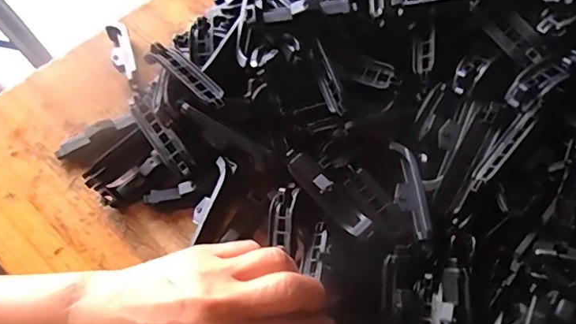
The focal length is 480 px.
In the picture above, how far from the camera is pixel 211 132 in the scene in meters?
0.324

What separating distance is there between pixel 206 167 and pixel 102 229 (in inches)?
3.28

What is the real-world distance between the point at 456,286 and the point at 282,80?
182 millimetres

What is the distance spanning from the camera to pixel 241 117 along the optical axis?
34.9cm

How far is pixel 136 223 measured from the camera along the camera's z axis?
1.096ft

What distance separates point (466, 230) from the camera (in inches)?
11.33

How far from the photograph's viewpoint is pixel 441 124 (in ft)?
1.008

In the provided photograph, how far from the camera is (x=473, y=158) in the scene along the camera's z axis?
0.941 feet

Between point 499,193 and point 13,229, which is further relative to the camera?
point 13,229

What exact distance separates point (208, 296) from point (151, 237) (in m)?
0.111

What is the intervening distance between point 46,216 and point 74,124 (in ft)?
0.245

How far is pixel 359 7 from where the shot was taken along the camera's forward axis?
335 mm

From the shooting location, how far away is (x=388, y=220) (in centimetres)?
30.9

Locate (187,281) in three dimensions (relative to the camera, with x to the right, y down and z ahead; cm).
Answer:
(-5.2, 6.2, 24.7)

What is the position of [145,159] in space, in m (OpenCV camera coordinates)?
(-0.100, -0.001, 0.340)

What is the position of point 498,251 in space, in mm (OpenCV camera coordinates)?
(128, 54, 287)

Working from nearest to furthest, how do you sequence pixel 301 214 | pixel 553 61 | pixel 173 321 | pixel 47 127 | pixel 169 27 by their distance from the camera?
pixel 173 321
pixel 553 61
pixel 301 214
pixel 47 127
pixel 169 27

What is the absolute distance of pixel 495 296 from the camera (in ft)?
0.927

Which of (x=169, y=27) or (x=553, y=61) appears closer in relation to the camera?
(x=553, y=61)

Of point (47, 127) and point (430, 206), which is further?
point (47, 127)

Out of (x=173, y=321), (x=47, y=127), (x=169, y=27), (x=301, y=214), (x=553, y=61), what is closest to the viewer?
(x=173, y=321)

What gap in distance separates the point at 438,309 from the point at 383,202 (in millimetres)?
74

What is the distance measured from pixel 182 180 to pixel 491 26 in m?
0.221
